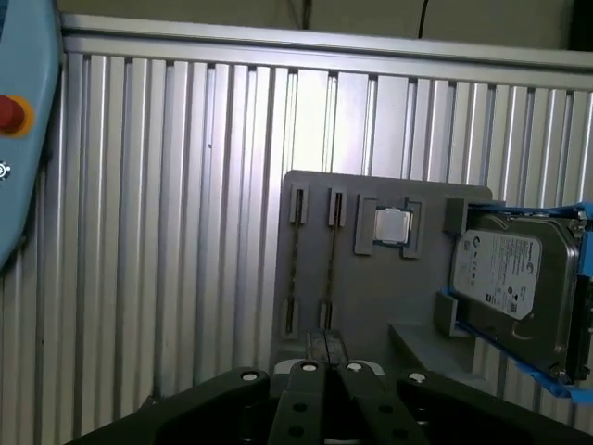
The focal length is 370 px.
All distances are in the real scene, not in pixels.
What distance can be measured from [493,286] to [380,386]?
0.231 meters

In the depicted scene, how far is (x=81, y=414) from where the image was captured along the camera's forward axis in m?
0.372

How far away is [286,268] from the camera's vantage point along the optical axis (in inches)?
14.09

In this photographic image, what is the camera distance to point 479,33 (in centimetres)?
36.0

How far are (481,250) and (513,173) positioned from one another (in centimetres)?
11.1

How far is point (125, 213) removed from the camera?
0.358 metres

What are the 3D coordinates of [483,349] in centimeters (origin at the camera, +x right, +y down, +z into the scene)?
(19.3, 12.8, 37.6)

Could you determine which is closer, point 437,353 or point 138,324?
point 437,353

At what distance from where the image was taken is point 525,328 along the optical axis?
9.80 inches

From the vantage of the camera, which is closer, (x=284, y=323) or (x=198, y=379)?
(x=284, y=323)

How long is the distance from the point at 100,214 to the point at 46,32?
0.543ft

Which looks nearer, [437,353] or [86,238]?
[437,353]

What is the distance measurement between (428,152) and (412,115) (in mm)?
39

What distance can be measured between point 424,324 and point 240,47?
0.325 metres

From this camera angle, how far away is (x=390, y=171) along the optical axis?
1.180 feet

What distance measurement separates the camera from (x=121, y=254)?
360mm

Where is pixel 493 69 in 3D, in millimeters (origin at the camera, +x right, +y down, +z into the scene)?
(193, -154, 357)

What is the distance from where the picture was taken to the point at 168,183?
0.358 metres

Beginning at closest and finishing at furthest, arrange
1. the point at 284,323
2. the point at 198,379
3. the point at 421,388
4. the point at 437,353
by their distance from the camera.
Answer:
the point at 421,388, the point at 437,353, the point at 284,323, the point at 198,379

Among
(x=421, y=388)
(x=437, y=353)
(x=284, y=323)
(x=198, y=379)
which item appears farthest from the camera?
(x=198, y=379)

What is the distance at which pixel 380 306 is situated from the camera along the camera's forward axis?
0.362m

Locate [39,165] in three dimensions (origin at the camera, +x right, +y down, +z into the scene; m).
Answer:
(-0.251, -0.060, 0.353)

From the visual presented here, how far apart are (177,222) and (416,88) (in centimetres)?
26.9
